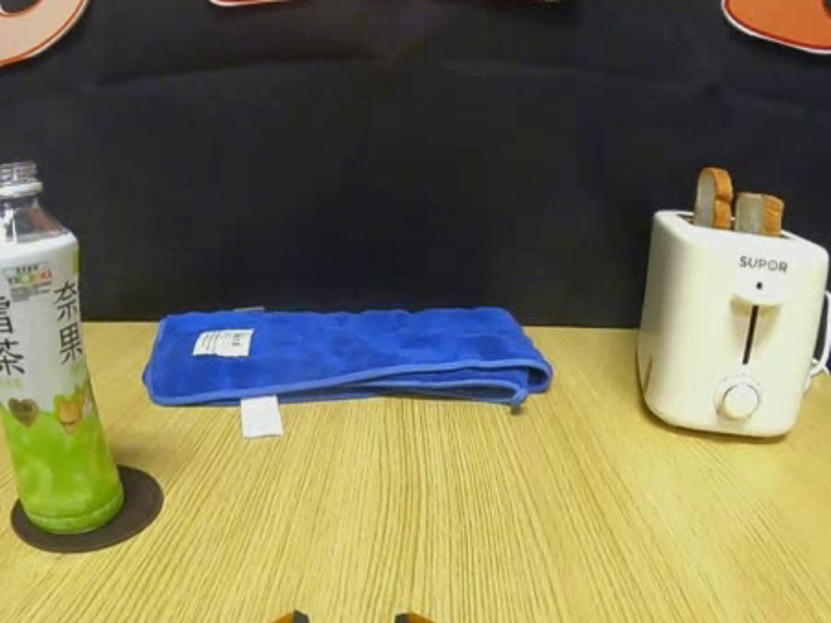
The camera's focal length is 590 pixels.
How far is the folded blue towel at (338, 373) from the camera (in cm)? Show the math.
True span ≈ 36.9 cm
Edge pixels: (142, 375), (551, 371)
Apparent span = sqrt((551 - 142)^2 + (375 - 371)^2) = 409 px
Distance = focal length * true span / apparent span = 590 * 36.9 / 409 = 53.2 cm
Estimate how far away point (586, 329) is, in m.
0.62
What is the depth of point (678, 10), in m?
0.42
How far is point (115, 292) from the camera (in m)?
0.68
